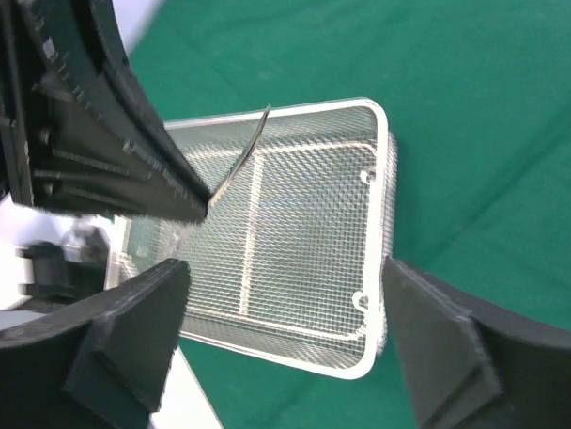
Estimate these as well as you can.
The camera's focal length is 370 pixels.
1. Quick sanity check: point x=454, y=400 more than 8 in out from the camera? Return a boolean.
false
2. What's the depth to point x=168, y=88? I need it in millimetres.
approximately 584 mm
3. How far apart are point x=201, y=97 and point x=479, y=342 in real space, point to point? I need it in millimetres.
approximately 535 mm
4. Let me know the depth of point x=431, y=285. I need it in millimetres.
approximately 107 mm
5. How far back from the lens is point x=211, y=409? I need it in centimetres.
approximately 45.5 cm
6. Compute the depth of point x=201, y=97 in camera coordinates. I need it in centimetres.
approximately 54.3 cm
